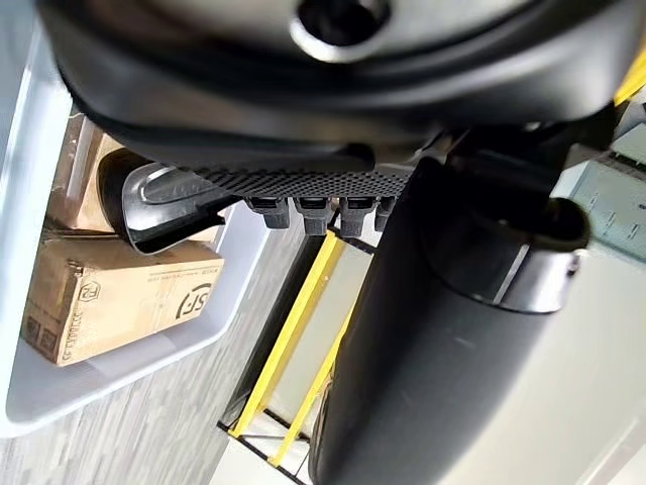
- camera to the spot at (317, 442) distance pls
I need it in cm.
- Around 9.2 cm
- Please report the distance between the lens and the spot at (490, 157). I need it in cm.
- Around 5.2 cm
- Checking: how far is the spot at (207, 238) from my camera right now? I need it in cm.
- Around 59.5 cm
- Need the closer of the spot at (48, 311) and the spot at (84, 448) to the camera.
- The spot at (48, 311)
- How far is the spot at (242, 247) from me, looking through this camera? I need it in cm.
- Around 65.0 cm
